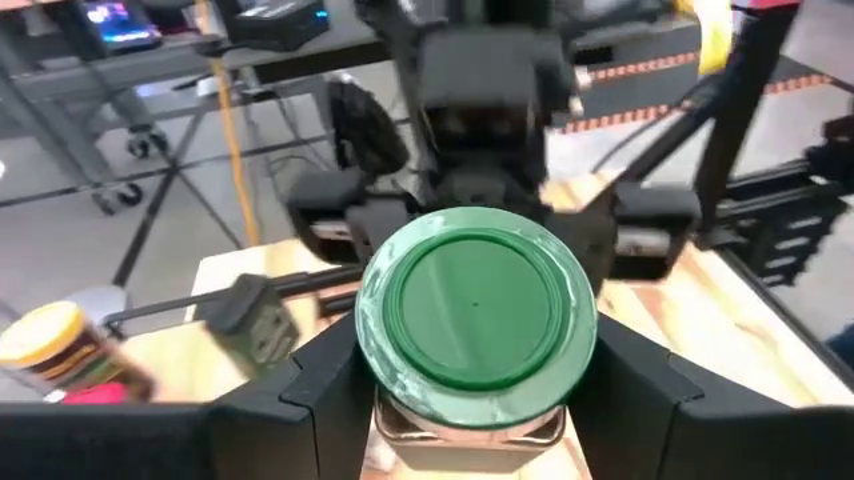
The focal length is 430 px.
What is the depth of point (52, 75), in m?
1.825
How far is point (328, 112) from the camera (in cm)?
206.5
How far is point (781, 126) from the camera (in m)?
2.082
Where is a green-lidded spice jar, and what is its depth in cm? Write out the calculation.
Location: (475, 302)
Endpoints: (358, 334), (594, 343)
Span in the image = √((594 - 358)² + (343 - 334)²) = 236 px
Actual span ≈ 4.1 cm
Depth = focal length · actual span / span in the image = 430 · 4.1 / 236 = 7.5 cm
